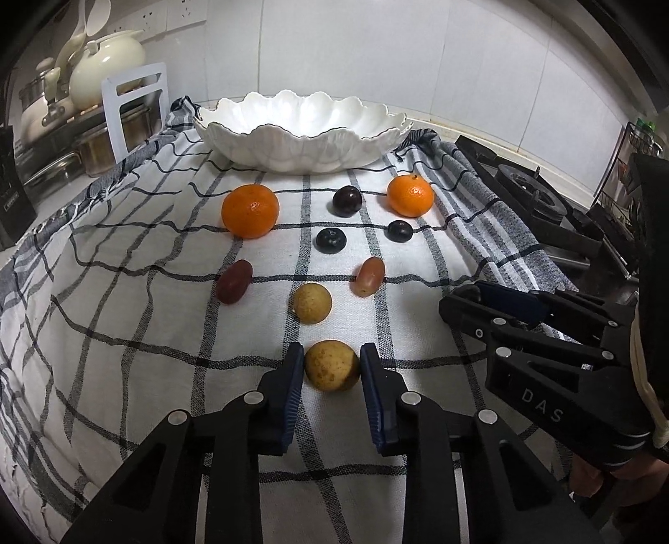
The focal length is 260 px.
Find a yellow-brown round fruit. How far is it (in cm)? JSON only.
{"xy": [332, 365], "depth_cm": 11.0}
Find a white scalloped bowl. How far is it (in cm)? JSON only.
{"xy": [301, 138], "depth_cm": 19.7}
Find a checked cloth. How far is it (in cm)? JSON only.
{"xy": [125, 334], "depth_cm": 12.3}
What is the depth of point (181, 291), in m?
0.15
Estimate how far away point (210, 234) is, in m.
0.19
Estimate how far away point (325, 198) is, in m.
0.24
